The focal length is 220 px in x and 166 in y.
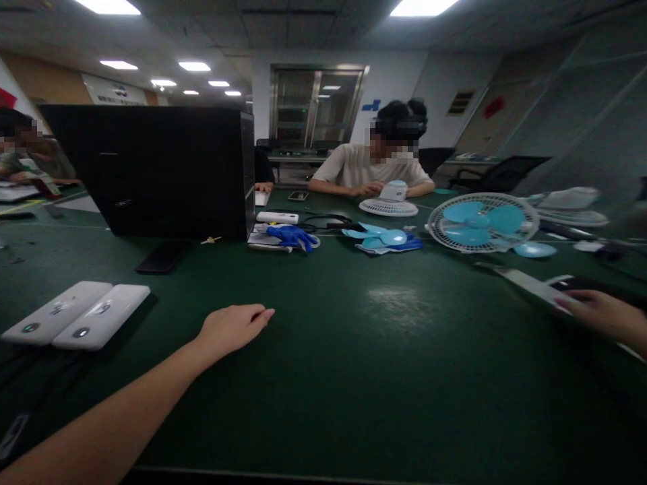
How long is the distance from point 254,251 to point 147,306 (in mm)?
292

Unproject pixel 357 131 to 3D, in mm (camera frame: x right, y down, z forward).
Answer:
(714, -3368, 5268)

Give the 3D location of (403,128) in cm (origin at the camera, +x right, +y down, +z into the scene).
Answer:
(30.9, -61.8, 98.7)

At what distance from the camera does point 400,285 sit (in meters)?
0.539

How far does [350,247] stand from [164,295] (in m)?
0.494

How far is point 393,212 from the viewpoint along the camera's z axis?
3.075 ft

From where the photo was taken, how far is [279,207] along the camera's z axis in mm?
908

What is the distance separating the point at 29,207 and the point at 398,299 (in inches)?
51.24

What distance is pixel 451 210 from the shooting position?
748 millimetres

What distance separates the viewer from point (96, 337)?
9.69 inches

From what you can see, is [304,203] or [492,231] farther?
[304,203]

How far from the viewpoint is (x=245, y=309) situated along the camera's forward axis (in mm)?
324

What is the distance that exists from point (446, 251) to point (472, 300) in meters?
0.243

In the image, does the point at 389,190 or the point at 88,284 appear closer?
the point at 88,284

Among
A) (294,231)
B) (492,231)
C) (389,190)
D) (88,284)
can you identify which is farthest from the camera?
(389,190)

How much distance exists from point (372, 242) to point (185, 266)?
0.518 meters

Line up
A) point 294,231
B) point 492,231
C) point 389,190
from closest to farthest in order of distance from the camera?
point 294,231 → point 492,231 → point 389,190

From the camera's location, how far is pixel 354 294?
1.579ft

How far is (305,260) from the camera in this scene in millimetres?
567

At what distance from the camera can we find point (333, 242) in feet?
2.176

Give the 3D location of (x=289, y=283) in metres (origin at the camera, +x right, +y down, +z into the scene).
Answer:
(-0.076, 0.121, 0.479)

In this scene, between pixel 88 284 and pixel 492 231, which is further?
pixel 492 231

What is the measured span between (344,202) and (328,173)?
0.312 metres
